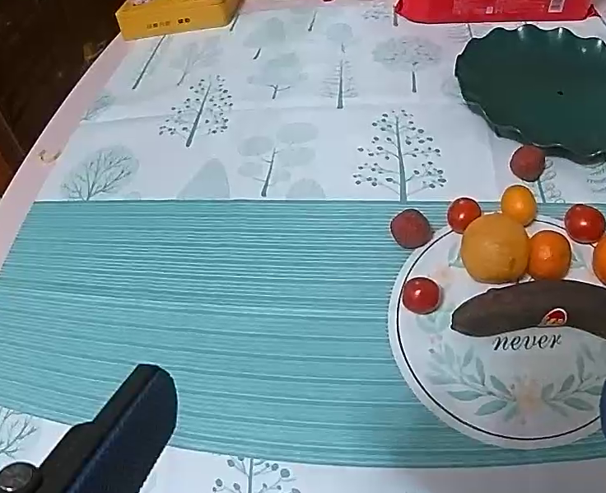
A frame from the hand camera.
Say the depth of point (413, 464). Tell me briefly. About 30.6 centimeters from the camera.
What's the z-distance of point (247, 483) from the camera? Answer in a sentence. The depth is 31.5 centimeters.
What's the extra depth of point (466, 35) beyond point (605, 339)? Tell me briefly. 27.1 centimeters, approximately.
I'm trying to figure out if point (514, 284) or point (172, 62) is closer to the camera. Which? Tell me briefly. Should be point (514, 284).
